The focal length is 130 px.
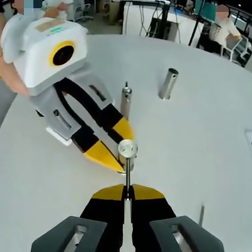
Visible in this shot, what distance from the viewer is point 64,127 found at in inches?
4.97

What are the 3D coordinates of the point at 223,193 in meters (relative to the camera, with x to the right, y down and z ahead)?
(0.168, 0.115, 0.160)

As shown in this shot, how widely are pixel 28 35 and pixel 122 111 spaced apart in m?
0.163

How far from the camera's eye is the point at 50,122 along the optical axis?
0.396 feet

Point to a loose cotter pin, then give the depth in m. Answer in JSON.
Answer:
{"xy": [201, 213], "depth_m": 0.144}

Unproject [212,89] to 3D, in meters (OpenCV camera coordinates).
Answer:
(0.241, -0.102, 0.306)

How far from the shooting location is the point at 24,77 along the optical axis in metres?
0.085

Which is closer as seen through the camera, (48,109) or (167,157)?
(48,109)

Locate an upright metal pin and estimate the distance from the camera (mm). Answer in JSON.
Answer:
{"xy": [128, 148], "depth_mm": 126}

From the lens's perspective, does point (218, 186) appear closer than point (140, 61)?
Yes

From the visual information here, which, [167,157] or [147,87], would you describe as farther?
[147,87]

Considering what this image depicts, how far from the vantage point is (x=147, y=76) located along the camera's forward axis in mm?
297

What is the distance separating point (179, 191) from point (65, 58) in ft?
0.705

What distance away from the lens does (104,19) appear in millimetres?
3051

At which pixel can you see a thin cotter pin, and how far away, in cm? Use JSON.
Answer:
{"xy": [128, 170], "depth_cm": 12.4}

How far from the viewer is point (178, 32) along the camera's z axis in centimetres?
144.1

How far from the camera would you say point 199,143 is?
210 millimetres

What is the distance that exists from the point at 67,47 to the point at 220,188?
0.928ft

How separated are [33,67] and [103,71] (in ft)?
0.760

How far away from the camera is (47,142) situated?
0.188m
